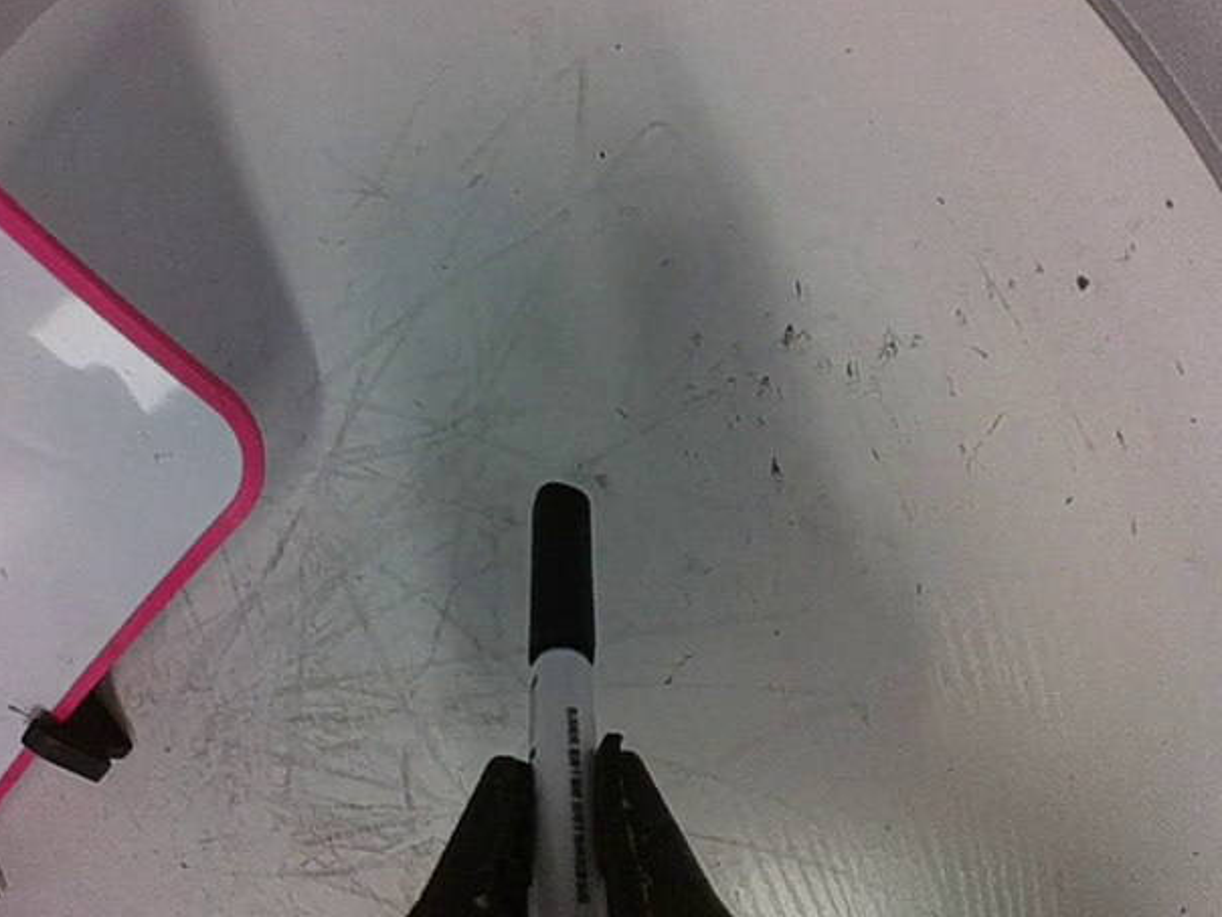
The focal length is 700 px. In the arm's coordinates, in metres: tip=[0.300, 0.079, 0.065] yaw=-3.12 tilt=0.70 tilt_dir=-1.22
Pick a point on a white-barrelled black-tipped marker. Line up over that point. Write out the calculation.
White-barrelled black-tipped marker: pixel (567, 887)
Where the gripper would land: (573, 782)
Gap right in the image ≈ 0.005 m
Gap up in the image ≈ -0.007 m
Image right, in the arm's axes = (cos(yaw), sin(yaw)) = (cos(-3.12), sin(-3.12)) = (-1.000, -0.022)
Image up, in the arm's axes = (-sin(yaw), cos(yaw)) = (0.022, -1.000)
Move = gap right · image right + gap up · image up = 0.005 · (-1.000, -0.022) + (-0.007) · (0.022, -1.000) = (-0.005, 0.007) m
Target = tip + move = (0.300, 0.079) + (-0.005, 0.007) = (0.295, 0.086) m
Distance to move = √((-0.005)² + 0.007²) = 0.009 m
Lined up before the move (within 0.02 m)? 0.009 < 0.02, so yes
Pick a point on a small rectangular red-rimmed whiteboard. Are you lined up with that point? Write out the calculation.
Small rectangular red-rimmed whiteboard: pixel (96, 462)
Where the gripper would land: (573, 782)
Gap right in the image ≈ -0.126 m
Gap up in the image ≈ 0.055 m
Image right, in the arm's axes = (cos(yaw), sin(yaw)) = (cos(-3.12), sin(-3.12)) = (-1.000, -0.022)
Image up, in the arm's axes = (-sin(yaw), cos(yaw)) = (0.022, -1.000)
Move = gap right · image right + gap up · image up = -0.126 · (-1.000, -0.022) + 0.055 · (0.022, -1.000) = (0.127, -0.052) m
Target = tip + move = (0.300, 0.079) + (0.127, -0.052) = (0.427, 0.027) m
Distance to move = √(0.127² + (-0.052)²) = 0.137 m
Lined up (within 0.02 m)? 0.137 ≥ 0.02, so no
